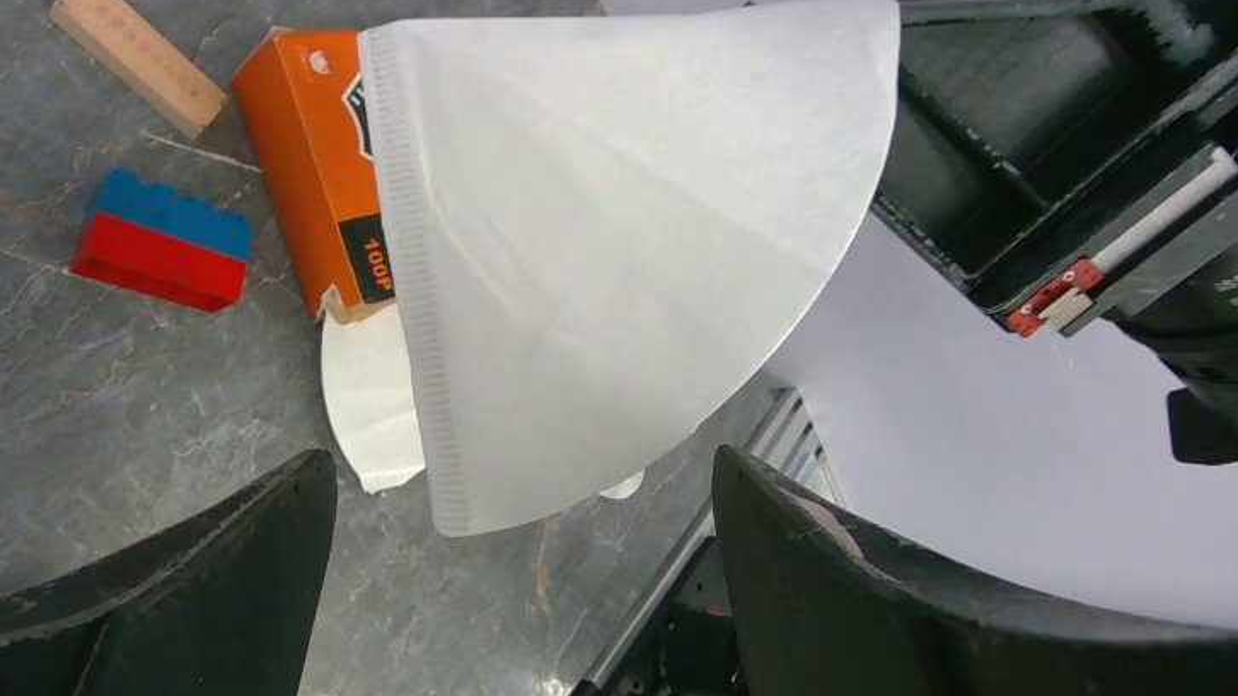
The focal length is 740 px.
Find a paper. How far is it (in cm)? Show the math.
Location: (631, 159)
Edges: (396, 280), (840, 257)
Size in the image = √((840 − 396)² + (280 − 257)²) = 445 px
True size ≈ 9.1 cm
Depth = focal length × true size / size in the image = 740 × 9.1 / 445 = 15.1 cm
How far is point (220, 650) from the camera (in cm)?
9.3
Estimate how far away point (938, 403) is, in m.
0.663
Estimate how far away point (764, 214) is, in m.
0.147
